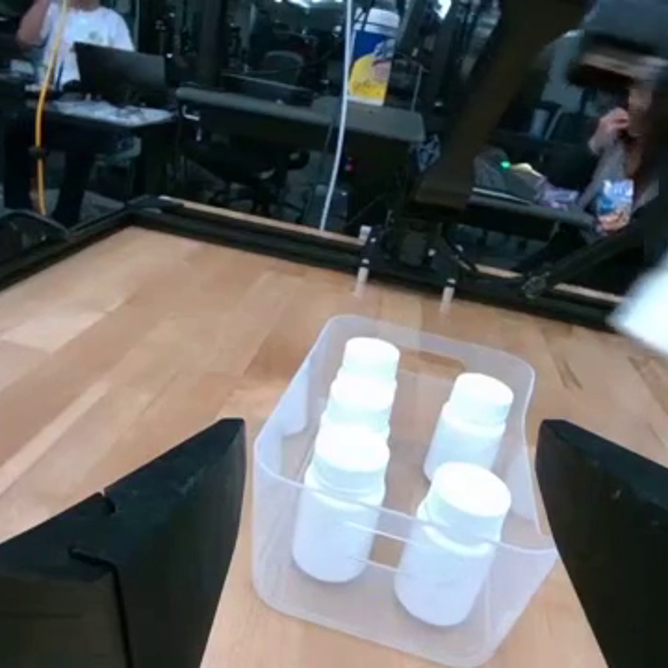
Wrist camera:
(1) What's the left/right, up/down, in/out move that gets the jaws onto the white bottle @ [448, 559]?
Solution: Right: 4.1 cm, then down: 11.3 cm, then forward: 10.4 cm.
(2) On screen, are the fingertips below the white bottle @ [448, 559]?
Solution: No.
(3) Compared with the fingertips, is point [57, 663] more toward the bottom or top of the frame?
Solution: Bottom.
